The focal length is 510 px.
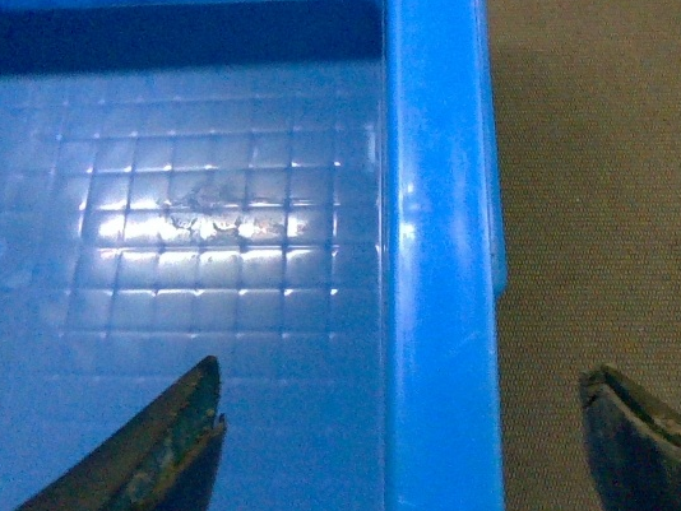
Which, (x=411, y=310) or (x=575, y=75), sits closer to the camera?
(x=411, y=310)

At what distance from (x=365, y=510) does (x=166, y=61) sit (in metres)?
0.252

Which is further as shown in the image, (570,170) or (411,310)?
(570,170)

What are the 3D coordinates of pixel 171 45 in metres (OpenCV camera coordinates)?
(-0.096, -0.119, 0.288)

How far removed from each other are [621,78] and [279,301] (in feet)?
0.731

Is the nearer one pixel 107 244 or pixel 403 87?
pixel 403 87

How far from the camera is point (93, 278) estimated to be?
249mm

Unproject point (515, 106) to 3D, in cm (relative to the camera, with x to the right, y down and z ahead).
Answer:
(9.6, -8.2, 27.4)

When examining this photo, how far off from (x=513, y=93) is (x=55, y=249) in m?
0.254

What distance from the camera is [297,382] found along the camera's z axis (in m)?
0.224

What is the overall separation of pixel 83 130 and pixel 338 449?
213 mm

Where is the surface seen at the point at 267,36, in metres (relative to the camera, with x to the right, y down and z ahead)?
(-0.041, -0.123, 0.282)

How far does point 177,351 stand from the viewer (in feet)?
0.766

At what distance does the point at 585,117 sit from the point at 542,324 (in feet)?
0.388

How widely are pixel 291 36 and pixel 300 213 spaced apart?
10.7cm

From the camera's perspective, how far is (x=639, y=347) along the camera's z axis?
22.8 cm

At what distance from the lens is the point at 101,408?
0.753ft

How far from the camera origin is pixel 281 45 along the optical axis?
0.280 metres

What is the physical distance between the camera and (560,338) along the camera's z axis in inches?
9.13

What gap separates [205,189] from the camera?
0.258 metres

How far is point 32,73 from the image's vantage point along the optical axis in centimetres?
29.2
